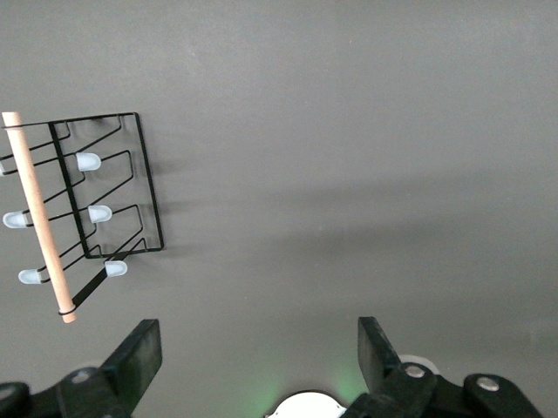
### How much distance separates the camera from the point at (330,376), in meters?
Its depth is about 0.65 m.

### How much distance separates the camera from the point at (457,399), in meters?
Its depth is about 0.10 m.

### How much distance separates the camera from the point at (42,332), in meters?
Its depth is about 0.60 m.

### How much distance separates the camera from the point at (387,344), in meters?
Its depth is about 0.13 m.

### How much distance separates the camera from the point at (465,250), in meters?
Its depth is about 0.59 m.

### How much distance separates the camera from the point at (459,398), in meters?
Its depth is about 0.10 m.

